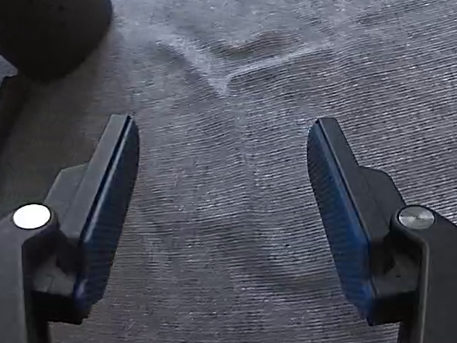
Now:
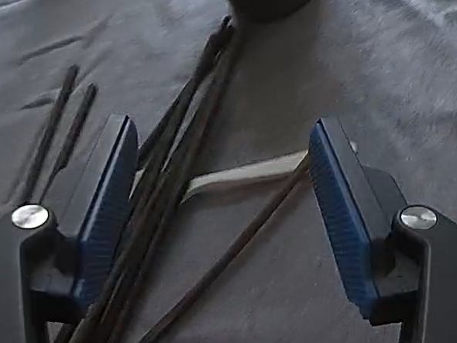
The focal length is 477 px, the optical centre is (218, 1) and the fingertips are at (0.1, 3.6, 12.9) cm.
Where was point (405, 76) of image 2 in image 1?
[173, 164]
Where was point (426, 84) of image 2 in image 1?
[195, 177]
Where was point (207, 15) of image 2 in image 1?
out of view
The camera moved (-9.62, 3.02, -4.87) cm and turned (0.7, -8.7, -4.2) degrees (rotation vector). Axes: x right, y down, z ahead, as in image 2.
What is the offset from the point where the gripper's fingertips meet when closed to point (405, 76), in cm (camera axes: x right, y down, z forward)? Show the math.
In image 1: (173, 164)
Lens distortion: too large to triangulate
Estimated depth ≈ 24.2 cm
Right of the camera ≈ 10.1 cm
Down from the camera ≈ 4.1 cm
From the fingertips = (right, down, depth) - fingertips = (10.1, 4.1, 24.2) - (0.1, 3.6, 12.9) = (10.0, 0.5, 11.3) cm
Between the fingers? no
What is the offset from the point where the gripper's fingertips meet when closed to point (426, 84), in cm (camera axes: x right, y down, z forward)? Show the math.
In image 1: (195, 177)
Lens distortion: too large to triangulate
Estimated depth ≈ 23.2 cm
Right of the camera ≈ 11.0 cm
Down from the camera ≈ 4.4 cm
From the fingertips = (right, down, depth) - fingertips = (11.0, 4.4, 23.2) - (0.1, 3.6, 12.9) = (10.9, 0.8, 10.3) cm
Between the fingers? no
